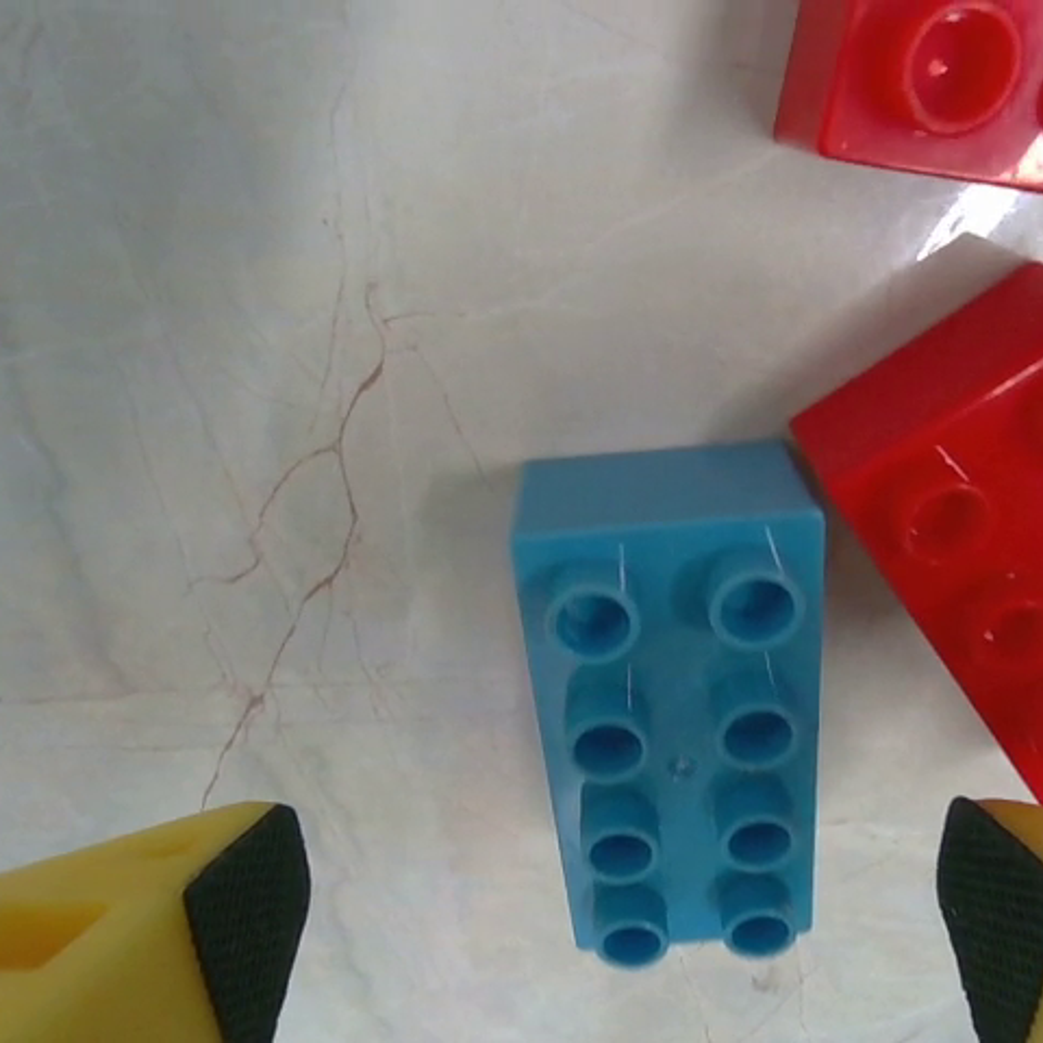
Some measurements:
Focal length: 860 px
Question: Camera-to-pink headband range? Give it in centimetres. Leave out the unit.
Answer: not in view

